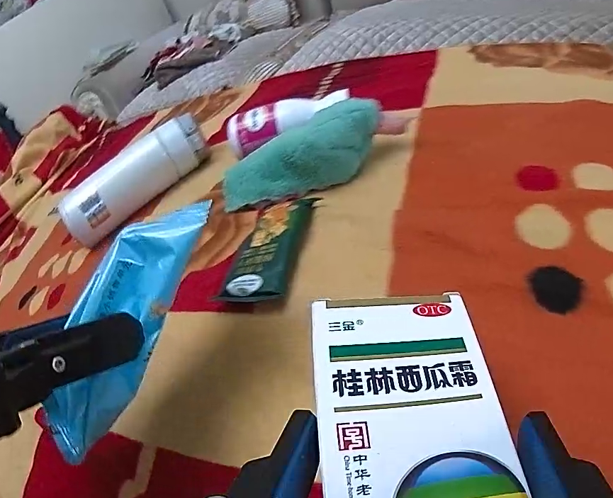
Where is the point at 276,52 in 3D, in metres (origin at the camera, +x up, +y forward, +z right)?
(0.669, 1.389, -0.131)

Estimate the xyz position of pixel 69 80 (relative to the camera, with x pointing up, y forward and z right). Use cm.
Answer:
(77.2, 166.2, -110.0)

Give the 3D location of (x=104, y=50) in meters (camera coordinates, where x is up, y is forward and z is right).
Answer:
(0.889, 1.664, -0.940)

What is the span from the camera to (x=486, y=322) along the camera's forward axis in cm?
18.5

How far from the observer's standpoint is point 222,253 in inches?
12.44

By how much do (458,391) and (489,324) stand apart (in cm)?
8.8

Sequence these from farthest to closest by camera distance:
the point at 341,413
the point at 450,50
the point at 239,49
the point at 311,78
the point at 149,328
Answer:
the point at 239,49 → the point at 311,78 → the point at 450,50 → the point at 149,328 → the point at 341,413

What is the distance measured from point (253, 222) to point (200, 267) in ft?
0.168

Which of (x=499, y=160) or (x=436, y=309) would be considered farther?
(x=499, y=160)

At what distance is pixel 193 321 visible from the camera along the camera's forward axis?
0.897ft

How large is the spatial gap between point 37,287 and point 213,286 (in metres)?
0.301

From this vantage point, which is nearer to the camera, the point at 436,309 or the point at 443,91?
the point at 436,309

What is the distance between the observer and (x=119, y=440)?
0.737ft

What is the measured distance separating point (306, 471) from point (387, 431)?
0.076 ft

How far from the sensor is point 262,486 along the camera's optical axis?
0.081 meters

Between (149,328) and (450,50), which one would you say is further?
(450,50)

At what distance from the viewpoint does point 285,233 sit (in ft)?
0.910

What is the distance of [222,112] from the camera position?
583mm

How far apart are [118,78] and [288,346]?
5.964 ft

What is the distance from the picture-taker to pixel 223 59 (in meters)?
1.399

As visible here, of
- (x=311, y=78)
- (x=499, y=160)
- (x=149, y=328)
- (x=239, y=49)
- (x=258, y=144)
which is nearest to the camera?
(x=149, y=328)

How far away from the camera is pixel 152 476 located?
0.197 metres

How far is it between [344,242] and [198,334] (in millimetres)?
106
